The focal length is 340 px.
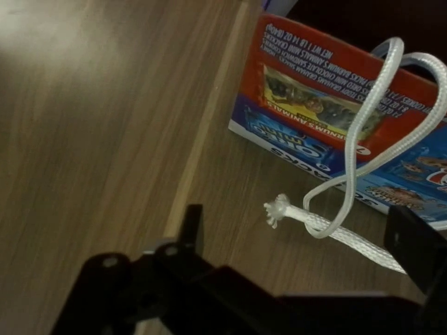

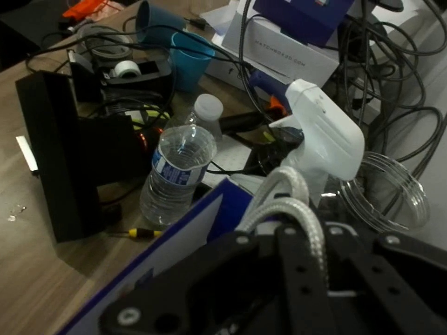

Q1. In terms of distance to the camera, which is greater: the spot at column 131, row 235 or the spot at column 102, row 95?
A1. the spot at column 102, row 95

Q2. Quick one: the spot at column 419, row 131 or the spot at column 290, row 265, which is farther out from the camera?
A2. the spot at column 419, row 131

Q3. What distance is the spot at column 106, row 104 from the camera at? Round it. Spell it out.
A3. fifty centimetres

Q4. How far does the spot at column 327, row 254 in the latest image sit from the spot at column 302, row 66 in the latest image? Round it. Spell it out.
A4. fifty-eight centimetres

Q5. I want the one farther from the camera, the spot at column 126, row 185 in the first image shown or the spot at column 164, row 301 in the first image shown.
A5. the spot at column 126, row 185 in the first image shown

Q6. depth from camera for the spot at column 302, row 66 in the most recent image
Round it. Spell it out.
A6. sixty-five centimetres

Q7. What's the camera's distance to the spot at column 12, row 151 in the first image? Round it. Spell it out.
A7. thirty-seven centimetres

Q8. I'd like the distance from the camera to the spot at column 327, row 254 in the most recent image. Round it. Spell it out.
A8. twelve centimetres

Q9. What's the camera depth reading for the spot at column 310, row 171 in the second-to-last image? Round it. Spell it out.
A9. thirty-seven centimetres

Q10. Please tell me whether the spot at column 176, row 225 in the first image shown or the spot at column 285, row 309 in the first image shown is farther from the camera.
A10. the spot at column 176, row 225 in the first image shown

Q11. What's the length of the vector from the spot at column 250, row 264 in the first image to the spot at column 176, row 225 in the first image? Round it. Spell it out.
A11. nine centimetres

